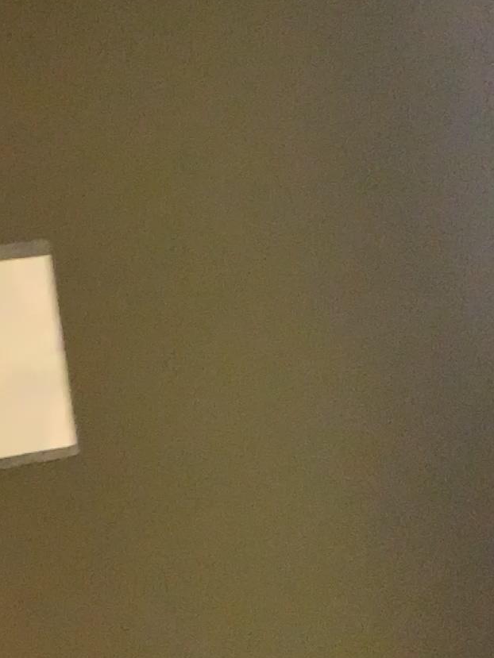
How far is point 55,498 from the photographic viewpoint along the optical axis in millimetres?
873

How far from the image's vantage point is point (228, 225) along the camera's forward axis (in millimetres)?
934

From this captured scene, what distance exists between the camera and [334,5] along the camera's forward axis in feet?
3.21

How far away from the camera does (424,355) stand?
998 millimetres

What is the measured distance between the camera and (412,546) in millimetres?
990

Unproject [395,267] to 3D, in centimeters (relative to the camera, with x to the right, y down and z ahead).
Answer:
(11, -5, 99)

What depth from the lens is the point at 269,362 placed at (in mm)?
945

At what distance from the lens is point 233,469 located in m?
0.93

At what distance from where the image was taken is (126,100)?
2.97 feet

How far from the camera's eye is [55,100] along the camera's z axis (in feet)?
2.89
